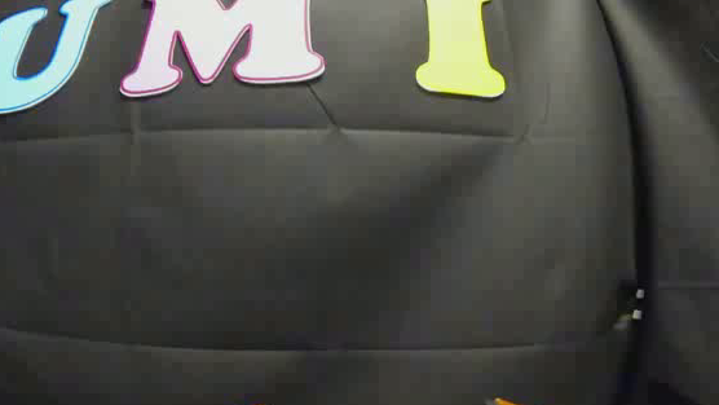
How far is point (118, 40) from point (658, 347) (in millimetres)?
1181

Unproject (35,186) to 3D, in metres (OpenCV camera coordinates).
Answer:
(-0.567, -0.045, 0.584)

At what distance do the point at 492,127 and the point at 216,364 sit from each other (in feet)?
2.019

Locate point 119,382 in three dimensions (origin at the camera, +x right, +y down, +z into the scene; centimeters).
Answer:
(-38.5, 31.3, 53.4)

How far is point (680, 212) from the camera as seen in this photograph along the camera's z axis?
565 mm

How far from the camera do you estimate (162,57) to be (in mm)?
655

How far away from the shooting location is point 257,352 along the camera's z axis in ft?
1.881

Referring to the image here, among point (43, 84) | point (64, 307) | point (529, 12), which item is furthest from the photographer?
point (529, 12)

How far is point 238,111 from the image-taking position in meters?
0.647

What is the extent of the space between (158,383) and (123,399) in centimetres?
7.8

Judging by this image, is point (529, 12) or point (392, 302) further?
point (529, 12)

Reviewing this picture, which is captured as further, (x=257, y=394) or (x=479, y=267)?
(x=479, y=267)

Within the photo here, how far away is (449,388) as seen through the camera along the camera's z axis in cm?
58.9

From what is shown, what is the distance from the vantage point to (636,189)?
0.668m

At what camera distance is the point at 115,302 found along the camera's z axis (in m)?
0.563

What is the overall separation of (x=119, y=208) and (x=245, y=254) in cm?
22.6

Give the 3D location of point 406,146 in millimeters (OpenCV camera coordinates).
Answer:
(73, -101, 659)

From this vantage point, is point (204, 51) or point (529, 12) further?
point (529, 12)

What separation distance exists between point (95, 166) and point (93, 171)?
1.0cm

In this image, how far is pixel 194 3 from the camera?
0.679 metres

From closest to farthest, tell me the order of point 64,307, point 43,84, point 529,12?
point 64,307, point 43,84, point 529,12

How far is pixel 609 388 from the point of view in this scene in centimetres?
62.1

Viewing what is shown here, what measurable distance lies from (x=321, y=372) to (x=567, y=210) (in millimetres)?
500
